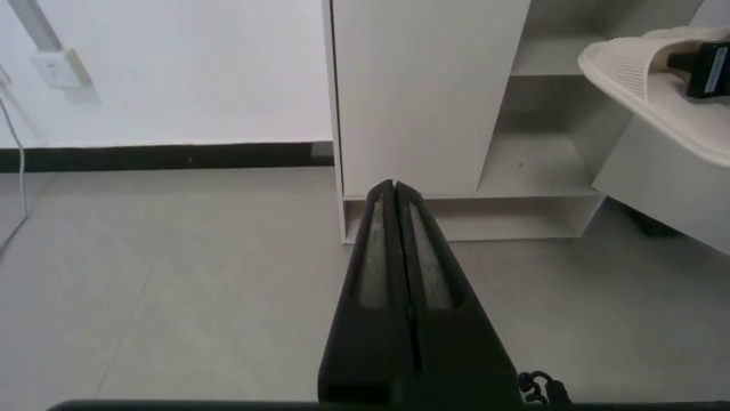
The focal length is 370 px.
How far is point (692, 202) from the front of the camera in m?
0.616

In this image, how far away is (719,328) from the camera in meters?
0.687

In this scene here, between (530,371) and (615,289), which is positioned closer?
(530,371)

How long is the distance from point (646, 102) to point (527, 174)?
1.375 ft

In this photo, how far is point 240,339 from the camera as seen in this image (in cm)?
66.3

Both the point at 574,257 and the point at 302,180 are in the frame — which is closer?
the point at 574,257

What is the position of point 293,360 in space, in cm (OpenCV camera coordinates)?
(-11.9, 25.8, 64.1)

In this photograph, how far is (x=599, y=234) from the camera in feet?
2.749

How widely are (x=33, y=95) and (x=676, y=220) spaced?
131.6 cm

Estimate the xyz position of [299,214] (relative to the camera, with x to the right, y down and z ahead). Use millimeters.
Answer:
(-147, 9, 869)

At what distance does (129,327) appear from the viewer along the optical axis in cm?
67.8

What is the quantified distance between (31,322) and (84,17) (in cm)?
58.7

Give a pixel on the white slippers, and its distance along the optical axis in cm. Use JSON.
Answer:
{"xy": [639, 69], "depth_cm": 33.8}

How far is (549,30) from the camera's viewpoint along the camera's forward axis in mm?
701

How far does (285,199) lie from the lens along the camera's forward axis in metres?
0.899

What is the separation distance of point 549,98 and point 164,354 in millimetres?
946

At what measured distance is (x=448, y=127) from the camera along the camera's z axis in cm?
59.6
